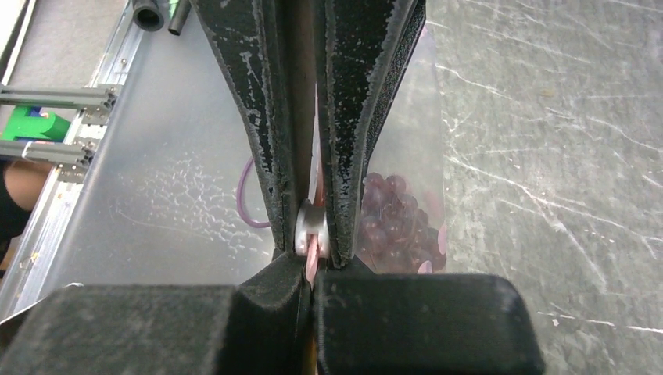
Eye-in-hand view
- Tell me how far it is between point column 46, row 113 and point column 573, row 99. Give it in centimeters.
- Close to 94.5 centimeters.
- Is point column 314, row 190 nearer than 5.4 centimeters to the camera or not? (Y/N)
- N
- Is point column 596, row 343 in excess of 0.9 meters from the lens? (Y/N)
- N
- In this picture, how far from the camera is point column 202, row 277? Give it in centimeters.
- It's roughly 50.7 centimeters from the lens.
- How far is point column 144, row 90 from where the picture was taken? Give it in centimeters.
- It's 65.6 centimeters away.
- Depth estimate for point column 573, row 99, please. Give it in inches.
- Somewhere near 19.5 inches.
